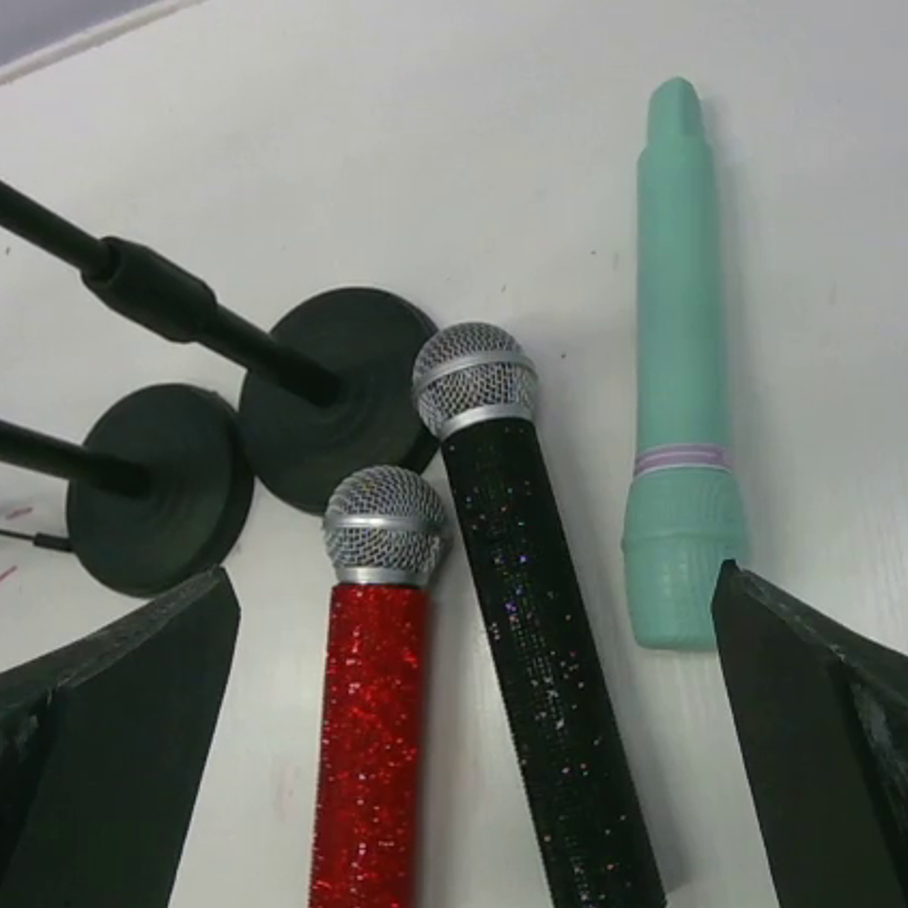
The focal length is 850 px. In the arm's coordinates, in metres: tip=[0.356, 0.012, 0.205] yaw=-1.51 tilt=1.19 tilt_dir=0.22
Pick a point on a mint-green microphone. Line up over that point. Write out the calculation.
Mint-green microphone: pixel (685, 511)
Going straight down, the gripper lands at: (676, 668)
Offset right in the image ~ 0.015 m
Offset up in the image ~ 0.049 m
Image right, in the arm's axes = (cos(yaw), sin(yaw)) = (cos(-1.51), sin(-1.51)) = (0.061, -0.998)
Image up, in the arm's axes = (-sin(yaw), cos(yaw)) = (0.998, 0.061)
Move = offset right * image right + offset up * image up = 0.015 * (0.061, -0.998) + 0.049 * (0.998, 0.061) = (0.050, -0.012) m
Target = tip + move = (0.356, 0.012) + (0.050, -0.012) = (0.406, 0.000) m
Distance to move = sqrt(0.050**2 + (-0.012)**2) = 0.051 m
Lined up before the move (within 0.02 m)? 0.051 >= 0.02, so no
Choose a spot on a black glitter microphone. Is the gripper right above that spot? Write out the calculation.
Black glitter microphone: pixel (474, 379)
Going straight down, the gripper lands at: (676, 668)
Offset right in the image ~ -0.062 m
Offset up in the image ~ 0.108 m
Image right, in the arm's axes = (cos(yaw), sin(yaw)) = (cos(-1.51), sin(-1.51)) = (0.061, -0.998)
Image up, in the arm's axes = (-sin(yaw), cos(yaw)) = (0.998, 0.061)
Move = offset right * image right + offset up * image up = -0.062 * (0.061, -0.998) + 0.108 * (0.998, 0.061) = (0.104, 0.068) m
Target = tip + move = (0.356, 0.012) + (0.104, 0.068) = (0.460, 0.080) m
Distance to move = sqrt(0.104**2 + 0.068**2) = 0.124 m
Lined up (within 0.02 m)? 0.124 >= 0.02, so no
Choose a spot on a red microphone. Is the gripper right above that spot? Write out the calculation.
Red microphone: pixel (384, 519)
Going straight down, the gripper lands at: (676, 668)
Offset right in the image ~ -0.100 m
Offset up in the image ~ 0.056 m
Image right, in the arm's axes = (cos(yaw), sin(yaw)) = (cos(-1.51), sin(-1.51)) = (0.061, -0.998)
Image up, in the arm's axes = (-sin(yaw), cos(yaw)) = (0.998, 0.061)
Move = offset right * image right + offset up * image up = -0.100 * (0.061, -0.998) + 0.056 * (0.998, 0.061) = (0.050, 0.103) m
Target = tip + move = (0.356, 0.012) + (0.050, 0.103) = (0.406, 0.115) m
Distance to move = sqrt(0.050**2 + 0.103**2) = 0.114 m
Lined up (within 0.02 m)? 0.114 >= 0.02, so no
